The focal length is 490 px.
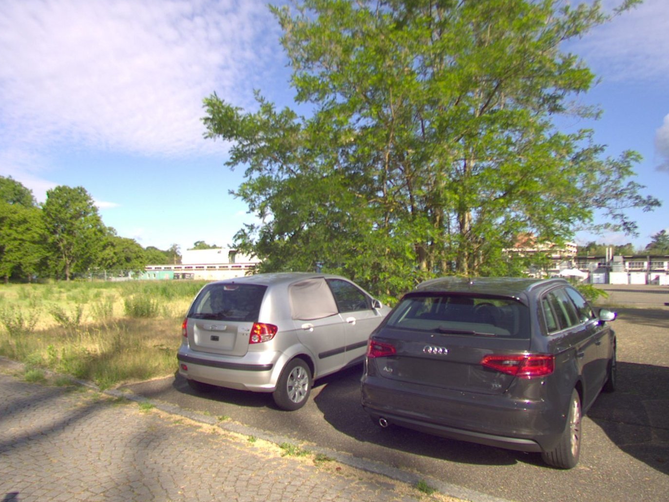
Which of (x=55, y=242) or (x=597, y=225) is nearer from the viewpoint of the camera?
(x=597, y=225)

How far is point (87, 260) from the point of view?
56.7m

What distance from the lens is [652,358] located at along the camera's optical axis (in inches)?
310

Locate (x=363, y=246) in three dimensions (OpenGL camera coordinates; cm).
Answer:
(58, 10, -1038)

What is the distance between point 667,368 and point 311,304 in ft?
17.3

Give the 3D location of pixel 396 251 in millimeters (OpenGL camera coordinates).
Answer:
(1131, -17, -9151)

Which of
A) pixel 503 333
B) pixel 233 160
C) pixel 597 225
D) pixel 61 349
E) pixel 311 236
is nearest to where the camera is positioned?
pixel 503 333

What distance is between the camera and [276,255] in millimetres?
10578

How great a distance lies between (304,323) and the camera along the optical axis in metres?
5.42

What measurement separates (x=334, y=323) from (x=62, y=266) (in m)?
55.5

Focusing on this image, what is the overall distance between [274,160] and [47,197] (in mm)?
53442

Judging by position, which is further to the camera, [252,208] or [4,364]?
[252,208]

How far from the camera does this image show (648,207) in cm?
1402

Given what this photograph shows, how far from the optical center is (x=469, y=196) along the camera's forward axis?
33.1 ft

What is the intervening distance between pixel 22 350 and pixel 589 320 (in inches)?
347

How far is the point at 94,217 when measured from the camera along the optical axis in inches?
2145

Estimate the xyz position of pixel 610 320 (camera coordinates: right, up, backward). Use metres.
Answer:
(3.00, -0.75, -5.59)

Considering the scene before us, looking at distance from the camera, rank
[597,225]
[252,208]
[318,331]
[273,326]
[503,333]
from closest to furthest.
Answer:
1. [503,333]
2. [273,326]
3. [318,331]
4. [252,208]
5. [597,225]

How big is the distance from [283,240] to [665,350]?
24.0 ft

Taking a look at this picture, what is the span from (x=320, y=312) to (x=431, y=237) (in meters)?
6.06

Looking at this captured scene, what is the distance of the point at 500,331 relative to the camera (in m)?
3.67

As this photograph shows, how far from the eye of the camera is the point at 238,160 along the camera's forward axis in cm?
962

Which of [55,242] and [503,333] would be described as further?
[55,242]
